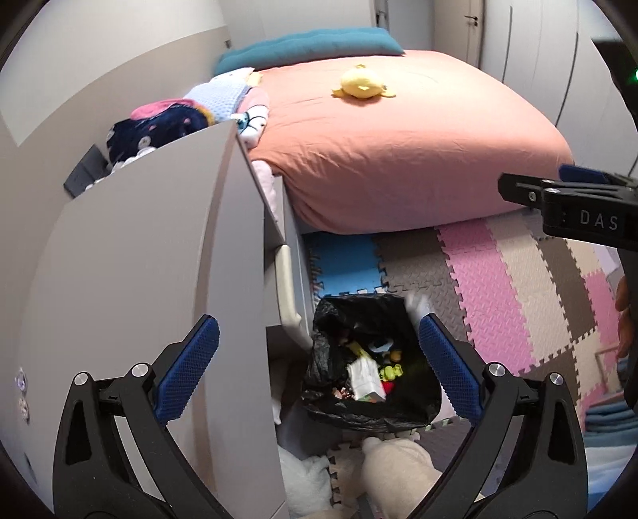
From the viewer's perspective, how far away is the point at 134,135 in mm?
436

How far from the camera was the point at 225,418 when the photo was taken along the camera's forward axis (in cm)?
14.7

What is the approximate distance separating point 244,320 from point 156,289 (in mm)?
103

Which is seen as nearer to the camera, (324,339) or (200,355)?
(200,355)

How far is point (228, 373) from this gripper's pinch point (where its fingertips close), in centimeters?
10.9

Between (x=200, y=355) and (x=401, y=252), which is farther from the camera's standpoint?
(x=401, y=252)

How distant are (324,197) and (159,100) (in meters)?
0.857

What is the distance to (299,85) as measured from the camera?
1.054m

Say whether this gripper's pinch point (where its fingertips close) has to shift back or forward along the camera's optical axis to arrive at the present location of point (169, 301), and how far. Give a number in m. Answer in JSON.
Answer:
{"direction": "forward", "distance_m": 0.028}

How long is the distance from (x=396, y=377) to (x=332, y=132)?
835 mm

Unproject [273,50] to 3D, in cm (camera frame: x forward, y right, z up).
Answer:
(128.6, -33.6, 145.8)

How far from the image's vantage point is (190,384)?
0.253ft

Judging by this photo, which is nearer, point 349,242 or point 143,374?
point 143,374

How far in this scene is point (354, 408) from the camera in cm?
56.6

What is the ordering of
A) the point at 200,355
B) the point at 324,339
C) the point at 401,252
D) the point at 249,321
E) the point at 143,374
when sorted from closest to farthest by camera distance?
the point at 143,374 < the point at 200,355 < the point at 249,321 < the point at 324,339 < the point at 401,252

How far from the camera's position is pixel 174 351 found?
3.04 inches

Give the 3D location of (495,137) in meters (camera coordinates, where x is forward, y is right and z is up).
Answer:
(0.697, 0.677, 0.456)

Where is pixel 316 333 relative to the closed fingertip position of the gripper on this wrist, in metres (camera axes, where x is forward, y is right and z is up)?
(0.528, -0.011, -0.182)

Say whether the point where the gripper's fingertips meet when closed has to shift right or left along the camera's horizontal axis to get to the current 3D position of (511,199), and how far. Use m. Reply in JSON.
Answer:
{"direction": "right", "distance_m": 0.121}

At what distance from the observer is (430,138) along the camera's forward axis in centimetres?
71.0

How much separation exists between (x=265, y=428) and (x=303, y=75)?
156.2 cm

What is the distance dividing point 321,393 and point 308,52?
1.941 meters

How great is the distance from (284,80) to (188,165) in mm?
1246

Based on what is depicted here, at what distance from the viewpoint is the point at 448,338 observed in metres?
0.086

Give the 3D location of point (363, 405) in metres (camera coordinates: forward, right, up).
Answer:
(0.593, 0.120, -0.425)

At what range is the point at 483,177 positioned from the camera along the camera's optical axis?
78.2cm

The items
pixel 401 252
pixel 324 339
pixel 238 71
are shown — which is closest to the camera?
pixel 324 339
